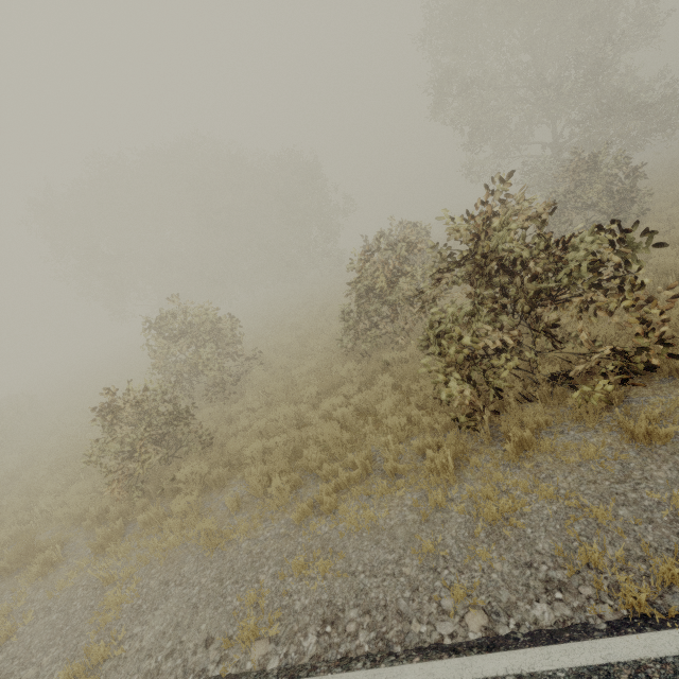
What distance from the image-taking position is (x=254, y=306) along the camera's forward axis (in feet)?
108

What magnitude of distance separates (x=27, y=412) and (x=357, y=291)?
22.5 metres

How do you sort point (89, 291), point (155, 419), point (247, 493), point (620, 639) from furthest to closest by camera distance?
1. point (89, 291)
2. point (155, 419)
3. point (247, 493)
4. point (620, 639)

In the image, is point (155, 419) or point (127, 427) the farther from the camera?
point (155, 419)

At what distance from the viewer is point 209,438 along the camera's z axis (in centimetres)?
847

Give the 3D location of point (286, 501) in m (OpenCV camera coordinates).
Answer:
(-0.89, 2.76, 5.79)

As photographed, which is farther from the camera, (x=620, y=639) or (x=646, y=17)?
(x=646, y=17)

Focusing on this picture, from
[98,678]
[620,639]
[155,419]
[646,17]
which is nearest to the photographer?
[620,639]

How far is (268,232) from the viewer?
34969 mm

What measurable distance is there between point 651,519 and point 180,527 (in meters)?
6.80

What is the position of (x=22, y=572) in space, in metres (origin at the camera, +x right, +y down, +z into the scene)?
(-6.22, 4.58, 6.67)

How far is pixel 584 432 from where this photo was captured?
194 inches

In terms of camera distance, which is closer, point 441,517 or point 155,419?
point 441,517

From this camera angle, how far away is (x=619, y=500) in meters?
3.86

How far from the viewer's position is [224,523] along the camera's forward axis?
19.3 feet

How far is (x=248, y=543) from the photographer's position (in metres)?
5.25

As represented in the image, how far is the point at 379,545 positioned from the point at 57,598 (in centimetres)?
557

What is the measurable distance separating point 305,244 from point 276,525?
89.1ft

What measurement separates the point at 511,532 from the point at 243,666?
3.24m

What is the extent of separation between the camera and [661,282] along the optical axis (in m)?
7.98

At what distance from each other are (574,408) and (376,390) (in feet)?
13.1
